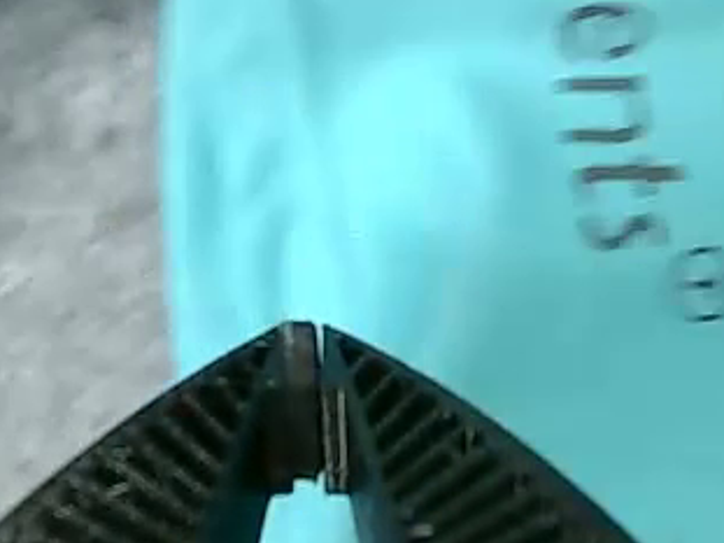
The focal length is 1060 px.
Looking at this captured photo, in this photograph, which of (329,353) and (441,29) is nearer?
(329,353)

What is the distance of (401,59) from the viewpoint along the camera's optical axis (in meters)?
0.167

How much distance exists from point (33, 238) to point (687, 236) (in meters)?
0.106

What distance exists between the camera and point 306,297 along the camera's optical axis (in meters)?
0.168

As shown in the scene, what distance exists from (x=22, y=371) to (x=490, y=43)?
0.093m

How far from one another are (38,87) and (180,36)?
28mm

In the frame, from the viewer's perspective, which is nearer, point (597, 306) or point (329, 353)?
point (329, 353)

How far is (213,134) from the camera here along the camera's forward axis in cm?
16.8

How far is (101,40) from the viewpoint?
177 mm

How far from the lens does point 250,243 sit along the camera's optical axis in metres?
0.169

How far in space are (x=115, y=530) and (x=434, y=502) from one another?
0.028m

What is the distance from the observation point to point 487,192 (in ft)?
0.544

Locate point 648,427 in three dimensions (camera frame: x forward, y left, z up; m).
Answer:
(0.162, -0.043, -0.023)

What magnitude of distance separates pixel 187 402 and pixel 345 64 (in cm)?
7.3

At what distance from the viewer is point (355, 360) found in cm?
12.2

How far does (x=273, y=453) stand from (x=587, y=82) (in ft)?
0.277

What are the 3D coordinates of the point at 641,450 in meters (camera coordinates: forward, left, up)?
(0.161, -0.042, -0.026)

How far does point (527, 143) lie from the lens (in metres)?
0.166

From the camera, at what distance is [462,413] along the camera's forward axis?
0.111 meters

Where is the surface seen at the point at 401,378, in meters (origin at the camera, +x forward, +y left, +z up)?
(0.117, -0.004, -0.012)

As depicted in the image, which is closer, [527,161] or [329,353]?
[329,353]
